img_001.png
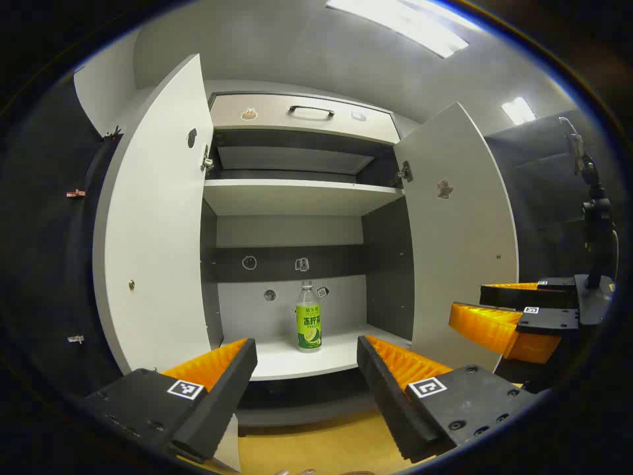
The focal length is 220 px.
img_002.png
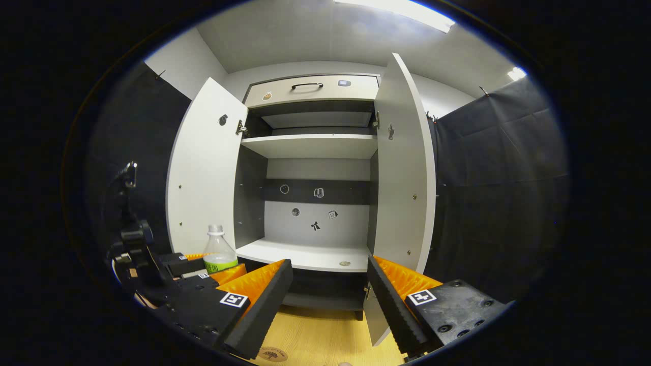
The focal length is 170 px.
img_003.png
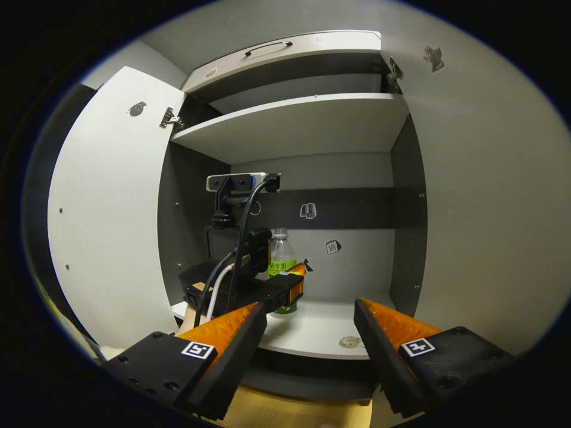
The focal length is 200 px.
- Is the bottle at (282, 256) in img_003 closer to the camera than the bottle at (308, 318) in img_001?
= Yes.
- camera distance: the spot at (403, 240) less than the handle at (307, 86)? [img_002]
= Yes.
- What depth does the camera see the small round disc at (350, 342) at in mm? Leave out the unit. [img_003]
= 234
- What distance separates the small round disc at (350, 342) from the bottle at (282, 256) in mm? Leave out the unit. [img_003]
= 218
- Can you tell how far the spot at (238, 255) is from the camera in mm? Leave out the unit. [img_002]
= 454
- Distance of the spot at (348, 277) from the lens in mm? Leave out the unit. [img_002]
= 693
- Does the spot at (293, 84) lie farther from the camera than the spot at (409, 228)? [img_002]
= Yes.
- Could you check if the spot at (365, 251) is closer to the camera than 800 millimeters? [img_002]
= Yes.
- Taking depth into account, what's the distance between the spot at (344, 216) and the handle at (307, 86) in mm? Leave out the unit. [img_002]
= 603
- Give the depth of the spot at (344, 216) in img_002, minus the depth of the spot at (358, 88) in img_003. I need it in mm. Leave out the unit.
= 312
